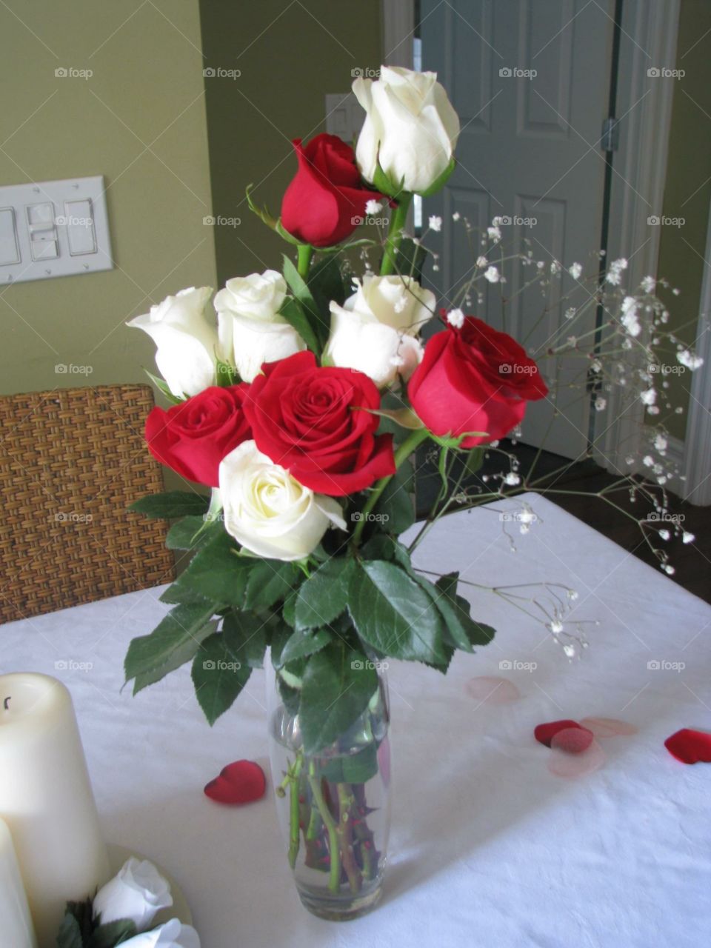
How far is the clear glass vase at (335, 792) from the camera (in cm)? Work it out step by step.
Edges: (268, 666), (348, 920)
True span ≈ 18.2 cm
Apparent span = √((348 − 268)² + (920 − 666)²) = 266 px
Focal length ≈ 960 px
Distance from the camera = focal length × true span / apparent span = 960 × 18.2 / 266 = 65.7 cm
